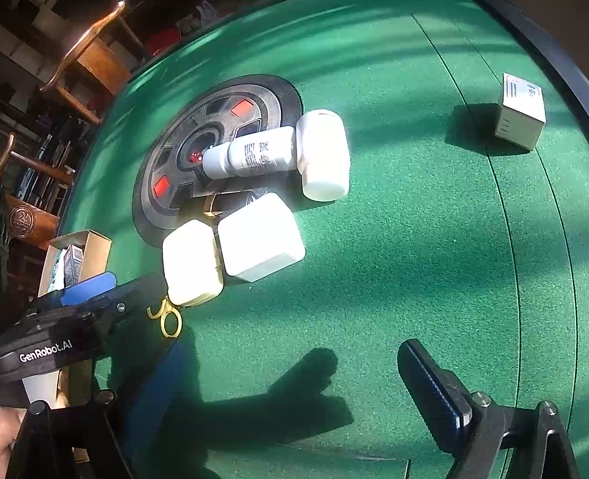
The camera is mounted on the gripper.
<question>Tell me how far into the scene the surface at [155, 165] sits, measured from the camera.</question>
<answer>0.31 metres or so.</answer>
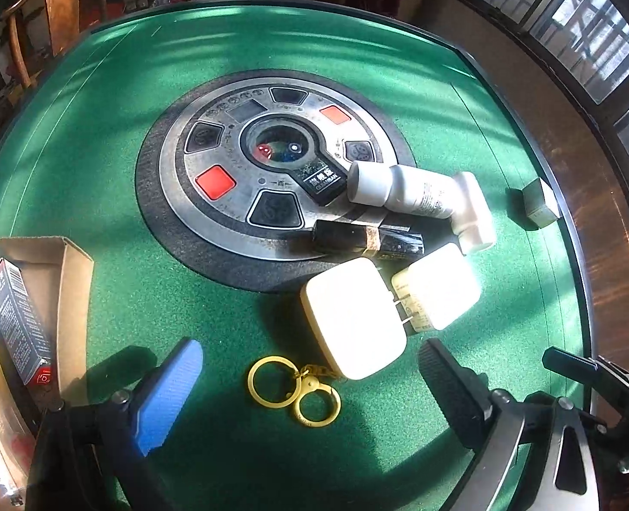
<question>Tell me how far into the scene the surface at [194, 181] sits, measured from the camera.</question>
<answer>0.17 metres or so.</answer>
